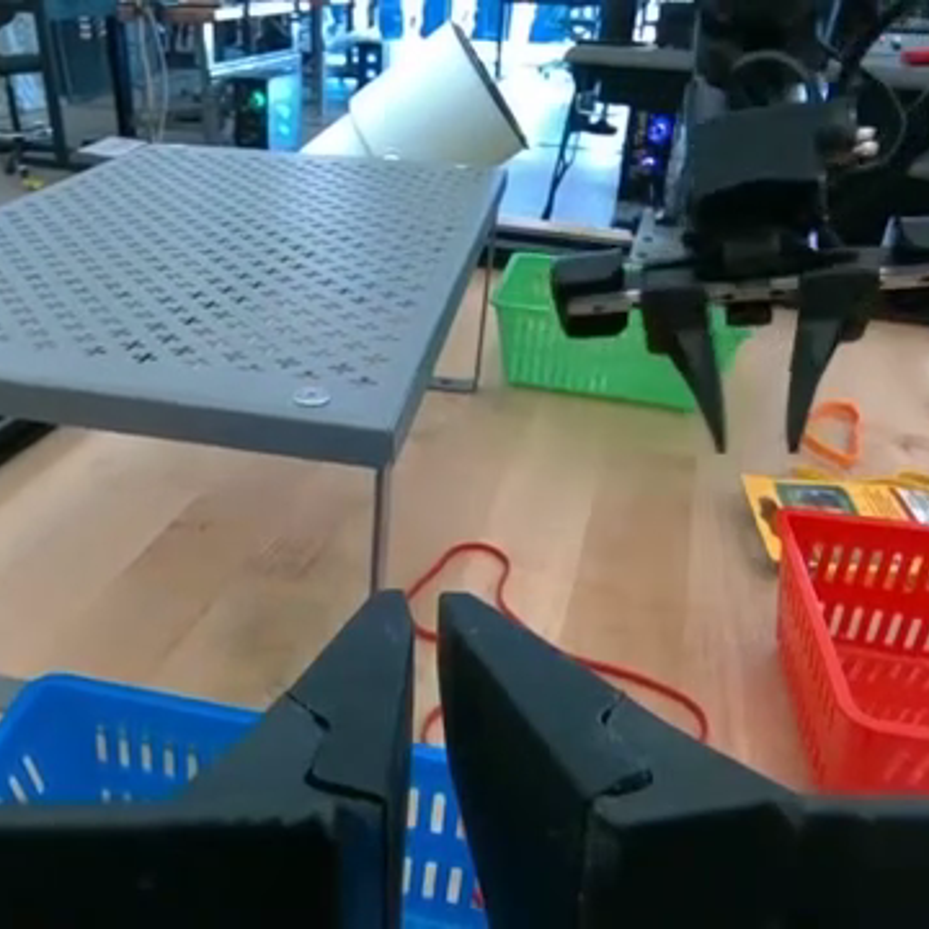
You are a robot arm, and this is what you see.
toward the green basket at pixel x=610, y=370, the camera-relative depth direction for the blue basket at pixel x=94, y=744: farther
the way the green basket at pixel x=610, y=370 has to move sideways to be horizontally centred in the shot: left.
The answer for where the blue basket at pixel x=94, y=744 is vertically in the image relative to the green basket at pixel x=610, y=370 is down.
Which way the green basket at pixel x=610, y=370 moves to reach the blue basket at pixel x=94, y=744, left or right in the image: left.
